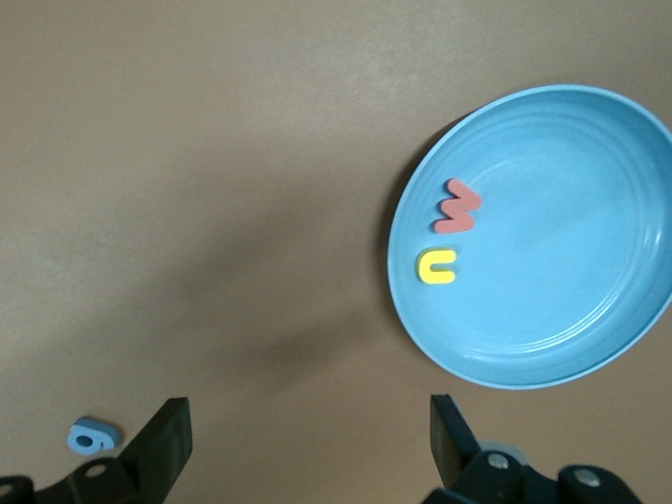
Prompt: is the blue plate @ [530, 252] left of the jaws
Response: nope

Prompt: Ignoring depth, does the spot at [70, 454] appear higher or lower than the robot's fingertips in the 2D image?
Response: Lower.

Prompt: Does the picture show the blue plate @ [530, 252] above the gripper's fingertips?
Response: Yep.

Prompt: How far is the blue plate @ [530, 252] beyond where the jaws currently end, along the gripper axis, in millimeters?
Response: 117 millimeters forward.

